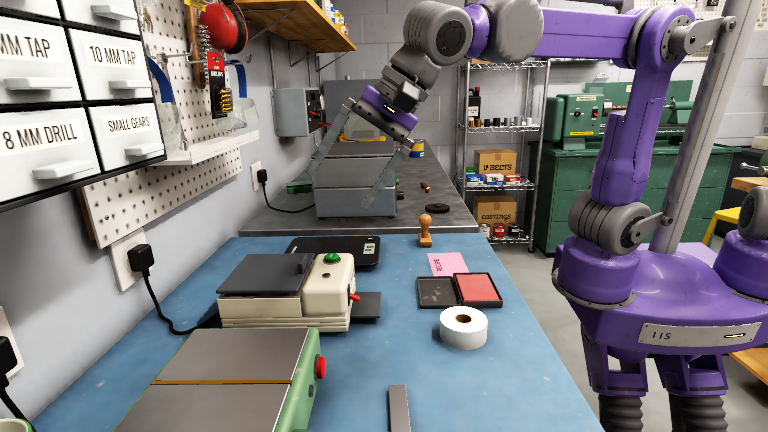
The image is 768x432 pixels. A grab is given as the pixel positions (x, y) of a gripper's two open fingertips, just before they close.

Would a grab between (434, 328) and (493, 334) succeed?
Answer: Yes

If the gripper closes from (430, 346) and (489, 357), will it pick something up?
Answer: No

